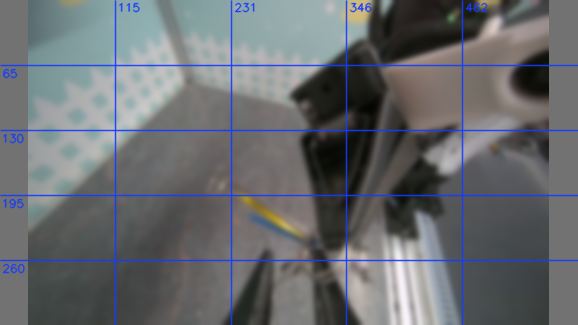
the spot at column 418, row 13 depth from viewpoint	142 mm.
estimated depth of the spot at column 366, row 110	109 mm.
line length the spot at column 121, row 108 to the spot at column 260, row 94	429 mm.
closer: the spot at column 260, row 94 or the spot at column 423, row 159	The spot at column 423, row 159.
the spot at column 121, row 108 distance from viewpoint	513 mm.
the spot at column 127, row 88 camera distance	517 mm.
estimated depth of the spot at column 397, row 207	450 mm.
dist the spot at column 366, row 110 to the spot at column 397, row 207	429 mm.
